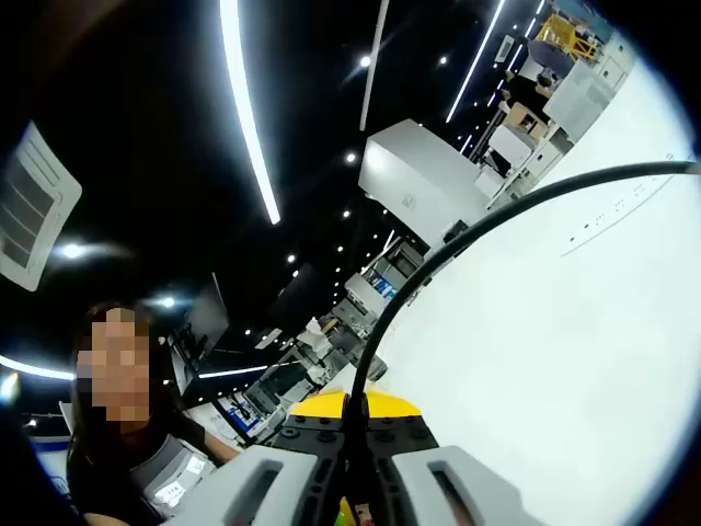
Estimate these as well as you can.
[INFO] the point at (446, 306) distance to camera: 0.66 m.
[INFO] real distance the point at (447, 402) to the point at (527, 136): 2.83 m.
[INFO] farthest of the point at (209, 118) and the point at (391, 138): The point at (391, 138).
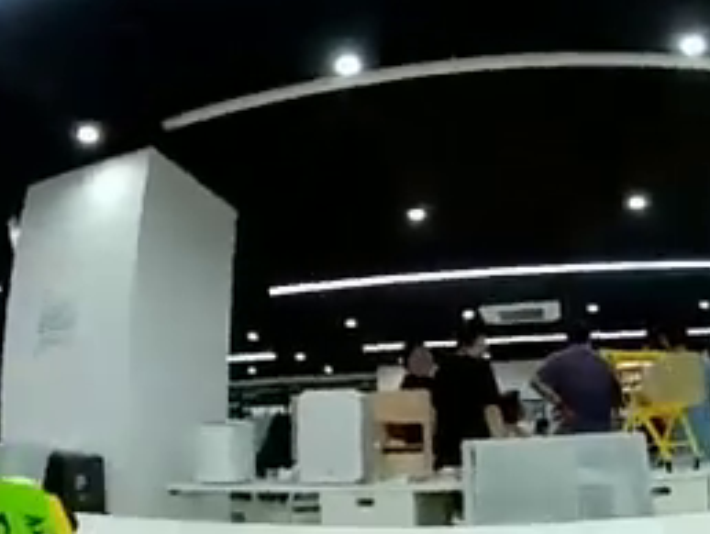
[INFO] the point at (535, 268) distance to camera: 5.05 m.
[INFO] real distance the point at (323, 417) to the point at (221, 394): 1.28 m.
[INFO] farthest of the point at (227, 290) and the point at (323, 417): The point at (227, 290).
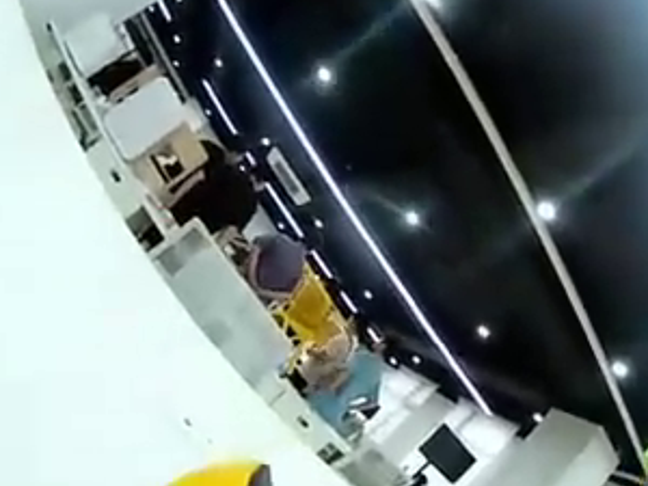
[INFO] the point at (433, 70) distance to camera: 3.15 m.
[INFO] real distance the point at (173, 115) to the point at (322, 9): 2.24 m.
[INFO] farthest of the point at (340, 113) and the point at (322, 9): The point at (340, 113).
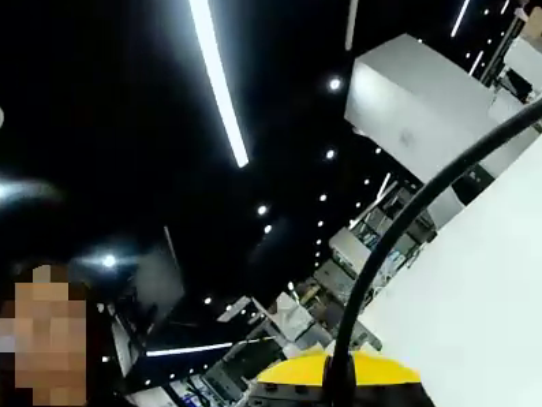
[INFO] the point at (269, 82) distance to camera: 2.85 m.
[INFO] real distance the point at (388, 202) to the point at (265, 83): 2.67 m.
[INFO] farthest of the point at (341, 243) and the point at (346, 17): The point at (341, 243).
